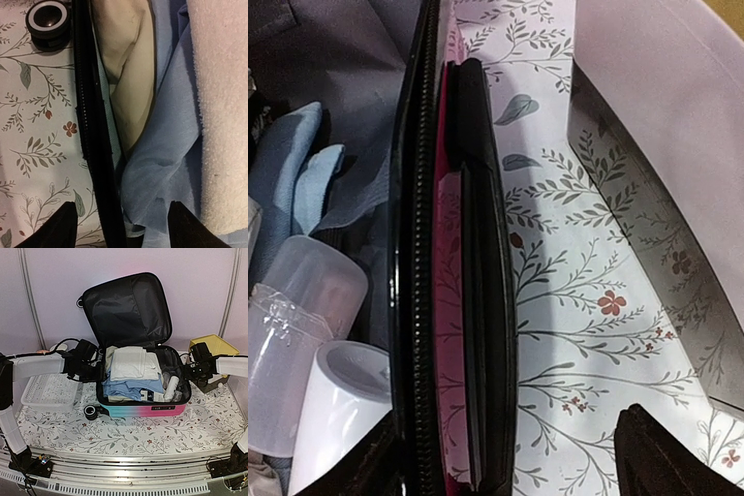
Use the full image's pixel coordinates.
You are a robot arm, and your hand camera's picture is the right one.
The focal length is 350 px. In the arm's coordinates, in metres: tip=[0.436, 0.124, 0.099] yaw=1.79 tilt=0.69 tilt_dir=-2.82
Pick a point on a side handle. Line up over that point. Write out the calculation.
Side handle: at (484, 259)
Spot straight below the gripper: (518, 414)
Gap right in the picture ~ -0.010 m
Gap up in the picture ~ 0.052 m
Picture right, in the arm's axes = (cos(yaw), sin(yaw)) = (cos(1.79), sin(1.79)) = (-0.217, 0.976)
Picture up, in the arm's axes = (-sin(yaw), cos(yaw)) = (-0.976, -0.217)
Move = gap right * picture right + gap up * picture up = -0.010 * (-0.217, 0.976) + 0.052 * (-0.976, -0.217) = (-0.049, -0.021) m
New position = tip + move = (0.436, 0.124) + (-0.049, -0.021) = (0.387, 0.103) m
Distance to move = sqrt((-0.049)**2 + (-0.021)**2) = 0.053 m
Lined up before the move (within 0.02 m)? 0.053 >= 0.02, so no
